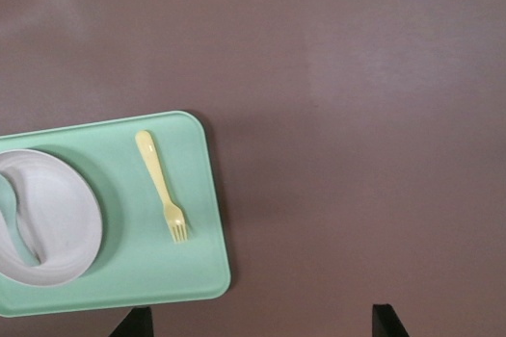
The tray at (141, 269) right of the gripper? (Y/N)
N.
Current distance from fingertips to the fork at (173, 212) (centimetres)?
Roughly 37.7 cm.
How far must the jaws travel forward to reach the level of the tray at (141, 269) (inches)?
Roughly 14.3 in.
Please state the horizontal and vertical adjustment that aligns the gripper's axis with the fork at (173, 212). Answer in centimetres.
Left: 14.3 cm and down: 3.2 cm.
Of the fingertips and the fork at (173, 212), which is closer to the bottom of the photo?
The fingertips.
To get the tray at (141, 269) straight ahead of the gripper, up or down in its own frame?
Down.
